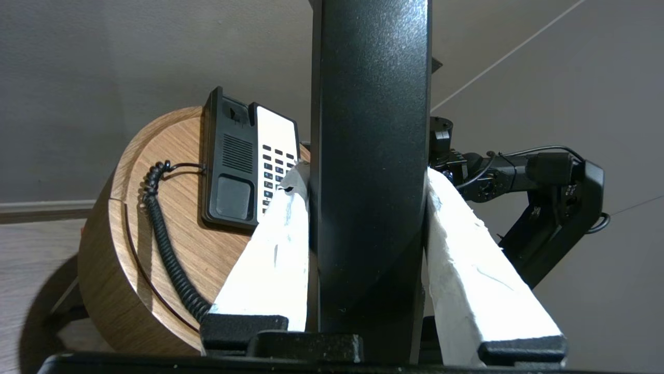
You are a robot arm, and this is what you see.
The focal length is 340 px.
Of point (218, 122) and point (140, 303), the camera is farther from point (218, 122).
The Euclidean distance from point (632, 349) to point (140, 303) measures 1015mm.
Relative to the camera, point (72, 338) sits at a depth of 728mm.
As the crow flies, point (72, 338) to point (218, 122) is 639mm.
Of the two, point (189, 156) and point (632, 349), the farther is point (632, 349).
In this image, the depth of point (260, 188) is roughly 497mm.
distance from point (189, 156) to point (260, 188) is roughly 109mm
